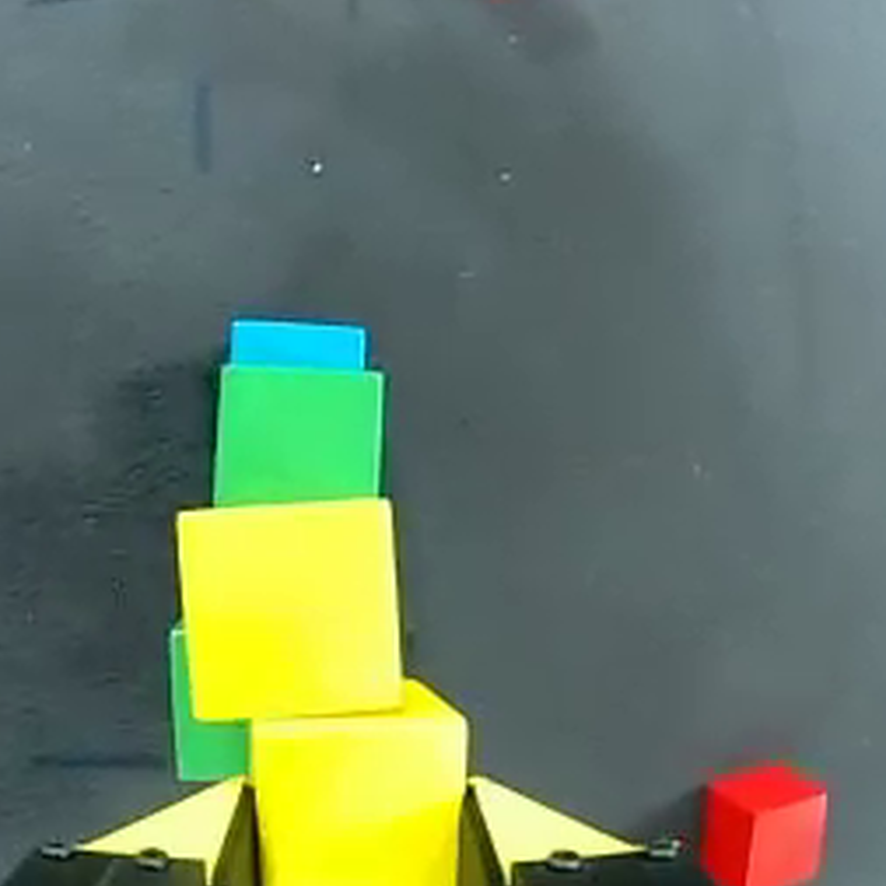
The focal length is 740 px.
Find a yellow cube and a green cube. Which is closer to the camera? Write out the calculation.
Yellow cube: pixel (358, 793), depth ~ 10.1 cm
Green cube: pixel (302, 432), depth ~ 13.3 cm
Compare the depths: 10.1 < 13.3
Closer to the camera: yellow cube
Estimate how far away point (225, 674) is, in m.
0.103
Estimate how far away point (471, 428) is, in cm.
19.6
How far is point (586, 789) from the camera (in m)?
0.200
